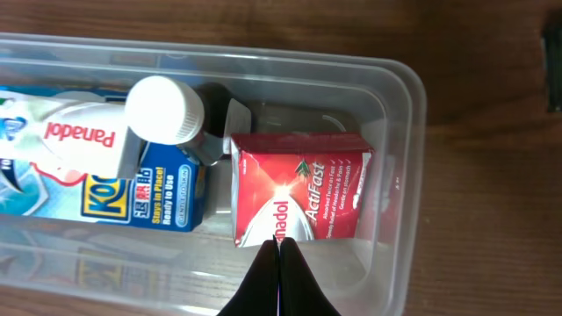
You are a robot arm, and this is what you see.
Which half of the picture would contain the part of the container located at (153,269), right or left, after a flip that keeps the top and bottom edges where they are?
[1] right [2] left
-> [1]
Does the part of the container located at (153,269) lie within pixel columns width / 2 to width?
[1] no [2] yes
-> [1]
Moving the labelled bottle located at (184,117) away from the photo's centre by pulling: which side is the puller on, right or left?
[1] left [2] right
-> [1]
